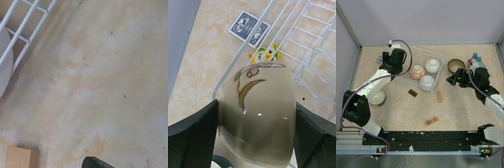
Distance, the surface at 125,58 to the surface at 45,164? 10.9 cm
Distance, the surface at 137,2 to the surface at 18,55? 11.2 cm
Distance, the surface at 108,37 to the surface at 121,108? 6.1 cm
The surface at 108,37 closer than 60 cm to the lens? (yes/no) yes
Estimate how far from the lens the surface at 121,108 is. 29.3 cm
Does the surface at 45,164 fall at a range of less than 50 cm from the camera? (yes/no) yes
